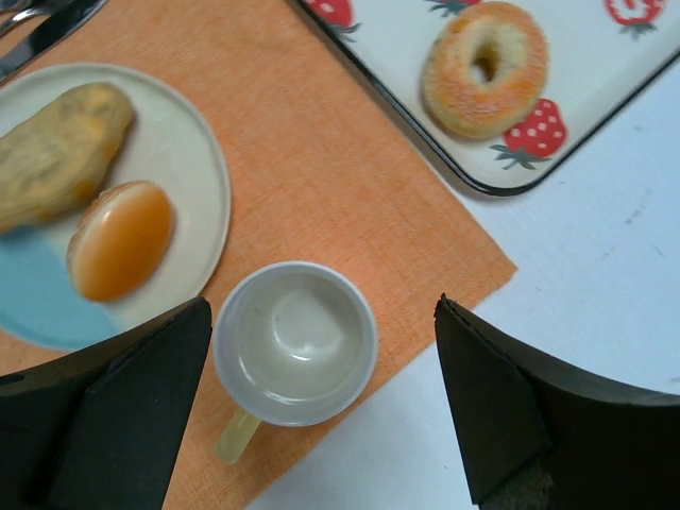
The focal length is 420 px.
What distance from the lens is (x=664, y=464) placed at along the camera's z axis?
0.052 metres

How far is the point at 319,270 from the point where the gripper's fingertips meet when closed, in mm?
60

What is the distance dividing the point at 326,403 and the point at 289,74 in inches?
9.22

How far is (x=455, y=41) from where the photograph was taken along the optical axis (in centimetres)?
28.9

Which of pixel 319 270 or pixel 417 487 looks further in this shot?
pixel 417 487

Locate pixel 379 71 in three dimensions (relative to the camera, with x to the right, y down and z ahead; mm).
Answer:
(30, -146, 319)

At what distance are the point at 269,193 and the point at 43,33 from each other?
214mm

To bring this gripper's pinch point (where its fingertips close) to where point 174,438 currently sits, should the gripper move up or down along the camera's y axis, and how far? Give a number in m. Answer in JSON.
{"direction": "down", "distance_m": 0.033}

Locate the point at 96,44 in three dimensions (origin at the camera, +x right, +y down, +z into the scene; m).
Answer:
(-0.187, -0.166, 0.315)

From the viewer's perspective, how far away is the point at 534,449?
0.077 meters

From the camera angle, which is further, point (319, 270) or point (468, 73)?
point (468, 73)

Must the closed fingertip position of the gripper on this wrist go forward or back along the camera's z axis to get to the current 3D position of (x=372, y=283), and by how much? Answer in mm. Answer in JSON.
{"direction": "forward", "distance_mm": 153}

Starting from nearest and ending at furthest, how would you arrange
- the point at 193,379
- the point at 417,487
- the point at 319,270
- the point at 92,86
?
1. the point at 193,379
2. the point at 319,270
3. the point at 92,86
4. the point at 417,487

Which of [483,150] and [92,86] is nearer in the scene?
[92,86]

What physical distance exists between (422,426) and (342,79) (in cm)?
26.2

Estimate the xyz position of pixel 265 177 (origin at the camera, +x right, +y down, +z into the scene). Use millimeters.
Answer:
(-56, -62, 309)

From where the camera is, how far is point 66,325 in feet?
0.971

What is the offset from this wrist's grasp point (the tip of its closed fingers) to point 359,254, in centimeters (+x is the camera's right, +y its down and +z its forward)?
(2.0, -2.2, 15.5)

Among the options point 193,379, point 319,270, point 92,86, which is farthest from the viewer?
point 92,86

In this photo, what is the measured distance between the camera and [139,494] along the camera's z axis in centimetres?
9.4

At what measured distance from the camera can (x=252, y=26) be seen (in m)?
0.310

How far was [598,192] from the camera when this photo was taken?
31.7cm

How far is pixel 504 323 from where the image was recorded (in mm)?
309

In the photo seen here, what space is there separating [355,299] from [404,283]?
9.8 cm

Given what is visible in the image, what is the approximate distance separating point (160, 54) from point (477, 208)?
267 mm

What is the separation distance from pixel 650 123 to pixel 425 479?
0.321 metres

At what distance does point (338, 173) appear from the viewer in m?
0.306
